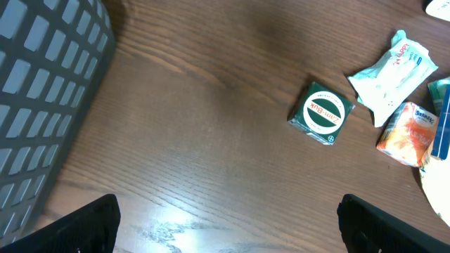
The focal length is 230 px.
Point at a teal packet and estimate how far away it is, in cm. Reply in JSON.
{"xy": [318, 118], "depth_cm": 29.6}
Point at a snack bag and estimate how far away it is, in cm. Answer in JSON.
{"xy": [410, 132], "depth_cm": 29.7}
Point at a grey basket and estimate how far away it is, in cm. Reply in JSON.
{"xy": [58, 43], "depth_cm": 19.6}
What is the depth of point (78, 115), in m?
0.288
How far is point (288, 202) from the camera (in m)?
0.312
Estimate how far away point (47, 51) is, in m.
0.187
